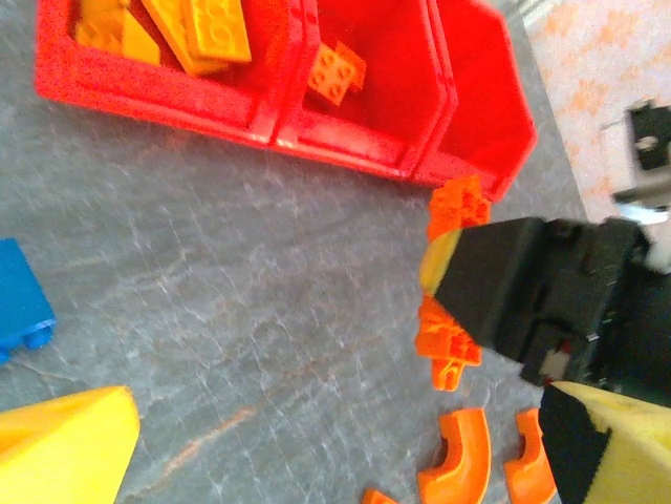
Q1. Distance from camera to point (83, 398): does it exceed 13 cm?
A1. no

Q2. How far off is point (69, 432) from whoever took this picture? Answer in cm.
A2. ~7.8 cm

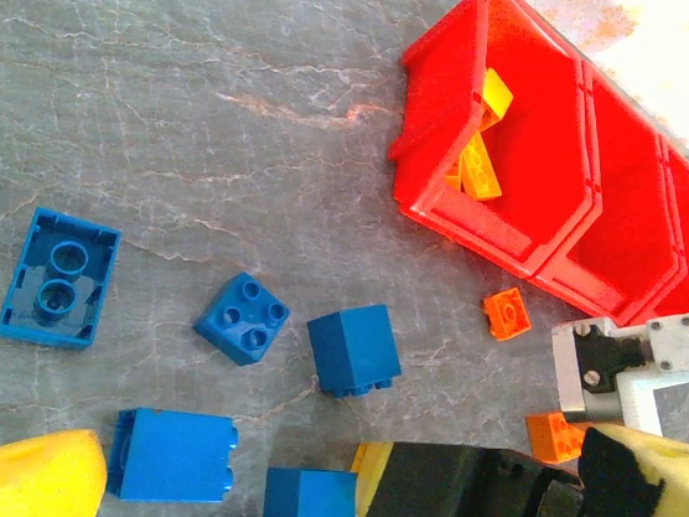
Q3. Distance from camera to point (39, 244): does it exceed 10 cm?
A3. yes

Q4. How far off is point (92, 445) from whoever took this picture? Answer in cm.
A4. ~9.4 cm

